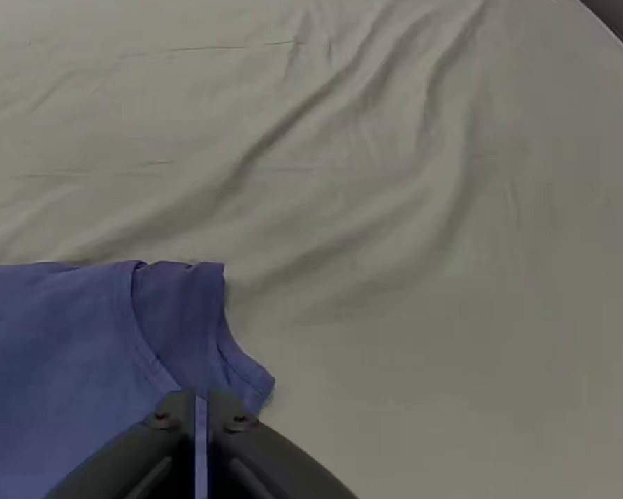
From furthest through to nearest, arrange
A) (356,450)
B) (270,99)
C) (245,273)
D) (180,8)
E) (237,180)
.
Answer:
(180,8) → (270,99) → (237,180) → (245,273) → (356,450)

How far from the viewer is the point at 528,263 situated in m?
0.31

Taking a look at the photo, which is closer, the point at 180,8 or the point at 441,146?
the point at 441,146

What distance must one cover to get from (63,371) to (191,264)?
0.394 ft

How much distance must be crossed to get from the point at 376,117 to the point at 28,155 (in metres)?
0.36

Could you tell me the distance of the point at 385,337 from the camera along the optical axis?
26.4 centimetres

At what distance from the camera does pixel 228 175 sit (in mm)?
330

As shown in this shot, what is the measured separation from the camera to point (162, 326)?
0.25 m

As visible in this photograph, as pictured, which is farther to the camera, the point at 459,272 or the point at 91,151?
the point at 91,151

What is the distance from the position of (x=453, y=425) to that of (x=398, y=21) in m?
0.51

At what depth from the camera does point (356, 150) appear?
0.36m

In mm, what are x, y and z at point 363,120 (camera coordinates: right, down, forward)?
(55, -124, 380)

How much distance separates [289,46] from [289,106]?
0.405 ft

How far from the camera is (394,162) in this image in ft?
1.16

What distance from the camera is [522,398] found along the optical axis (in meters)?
0.25

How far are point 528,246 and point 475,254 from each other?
0.187 ft

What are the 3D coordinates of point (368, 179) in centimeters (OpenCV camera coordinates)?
(5.0, -5.8, 33.8)

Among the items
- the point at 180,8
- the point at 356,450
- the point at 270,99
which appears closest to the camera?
the point at 356,450

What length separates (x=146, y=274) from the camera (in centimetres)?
26.7

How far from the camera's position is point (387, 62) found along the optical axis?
44.2cm

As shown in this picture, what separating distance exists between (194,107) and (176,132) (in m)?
0.04

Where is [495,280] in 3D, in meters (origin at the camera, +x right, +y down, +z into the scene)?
(0.145, 0.025, 0.296)
